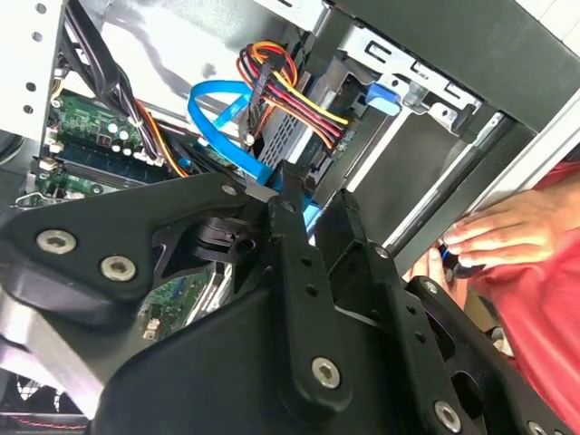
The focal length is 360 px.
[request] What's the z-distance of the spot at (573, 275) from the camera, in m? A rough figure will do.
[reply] Approx. 0.60 m
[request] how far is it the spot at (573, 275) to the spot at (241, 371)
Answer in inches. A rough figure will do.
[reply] Approx. 29 in
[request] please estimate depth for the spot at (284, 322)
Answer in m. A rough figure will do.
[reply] Approx. 0.07 m
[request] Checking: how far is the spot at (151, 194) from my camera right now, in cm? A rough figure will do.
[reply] Approx. 9 cm
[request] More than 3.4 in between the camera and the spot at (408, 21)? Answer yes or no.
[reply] Yes
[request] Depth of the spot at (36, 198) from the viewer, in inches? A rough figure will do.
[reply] Approx. 13 in
